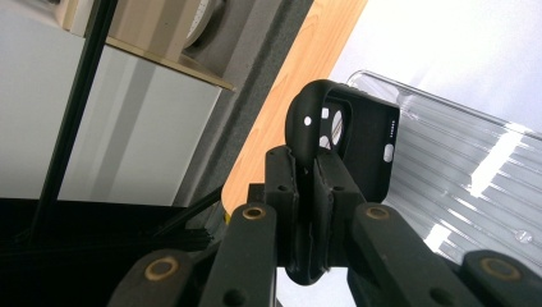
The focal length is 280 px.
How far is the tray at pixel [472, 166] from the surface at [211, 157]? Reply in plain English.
The direct distance between the tray at pixel [472, 166] and the surface at [211, 157] works out to 139.4 centimetres.
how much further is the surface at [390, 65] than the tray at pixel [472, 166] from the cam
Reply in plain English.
The surface at [390, 65] is more remote from the camera than the tray at pixel [472, 166] by 5.5 centimetres.
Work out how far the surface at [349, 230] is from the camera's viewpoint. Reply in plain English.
From the lens, the surface at [349, 230] is about 7.5 centimetres away.
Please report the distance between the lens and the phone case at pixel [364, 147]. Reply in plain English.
From the viewpoint of this photo, the phone case at pixel [364, 147] is 17.8 centimetres away.
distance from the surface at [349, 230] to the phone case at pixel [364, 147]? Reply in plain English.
The distance separating the surface at [349, 230] and the phone case at pixel [364, 147] is roughly 11.3 centimetres.
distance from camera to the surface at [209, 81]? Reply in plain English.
From where the picture was taken, the surface at [209, 81] is about 134.3 centimetres away.
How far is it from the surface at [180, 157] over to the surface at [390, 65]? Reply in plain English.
Between the surface at [180, 157] and the surface at [390, 65], the distance is 133.5 centimetres.
